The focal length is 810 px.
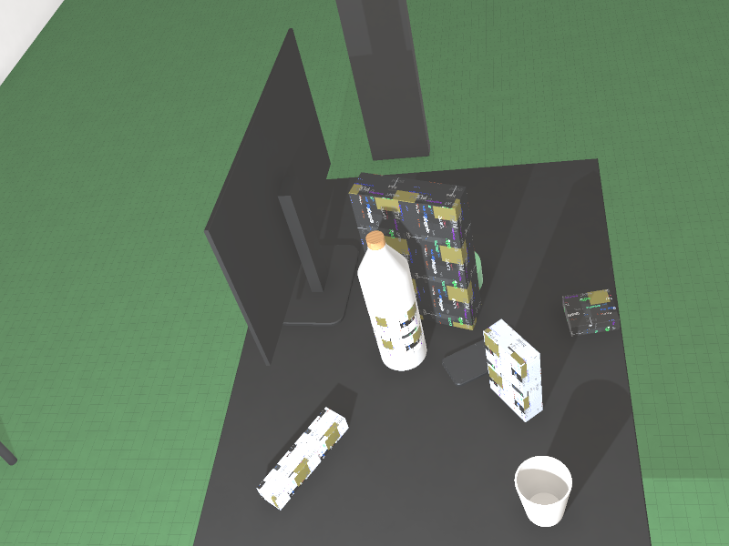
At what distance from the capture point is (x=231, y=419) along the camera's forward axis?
1.510m

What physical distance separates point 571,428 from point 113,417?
1.659 m

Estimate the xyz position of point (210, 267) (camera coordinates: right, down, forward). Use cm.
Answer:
(-55.9, -1.8, 293.6)

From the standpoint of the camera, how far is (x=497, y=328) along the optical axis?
1.328 meters

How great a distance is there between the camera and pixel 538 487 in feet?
4.213

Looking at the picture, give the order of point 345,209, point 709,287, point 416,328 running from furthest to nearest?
point 709,287, point 345,209, point 416,328

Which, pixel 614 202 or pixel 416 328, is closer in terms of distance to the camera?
pixel 416 328

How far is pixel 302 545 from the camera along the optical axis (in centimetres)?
131.4

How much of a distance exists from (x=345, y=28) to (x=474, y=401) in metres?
1.706

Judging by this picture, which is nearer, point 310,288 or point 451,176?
point 310,288

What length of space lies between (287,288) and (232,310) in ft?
4.172

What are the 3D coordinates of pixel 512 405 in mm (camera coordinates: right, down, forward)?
(256, 229, 1399)

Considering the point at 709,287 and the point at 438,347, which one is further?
the point at 709,287

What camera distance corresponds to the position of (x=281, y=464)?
1.384 m

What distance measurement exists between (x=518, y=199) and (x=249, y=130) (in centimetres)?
66.8

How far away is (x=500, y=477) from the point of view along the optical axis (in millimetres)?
1330

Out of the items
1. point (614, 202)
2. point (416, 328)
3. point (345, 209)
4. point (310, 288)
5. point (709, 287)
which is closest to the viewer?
point (416, 328)

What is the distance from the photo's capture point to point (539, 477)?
1.269 meters

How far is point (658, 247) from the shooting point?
8.551 feet

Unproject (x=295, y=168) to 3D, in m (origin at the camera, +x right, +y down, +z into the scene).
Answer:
(-0.134, -0.204, 1.584)

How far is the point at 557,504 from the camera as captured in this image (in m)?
1.184

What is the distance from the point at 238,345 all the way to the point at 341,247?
1021mm

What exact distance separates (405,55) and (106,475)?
168.1 centimetres
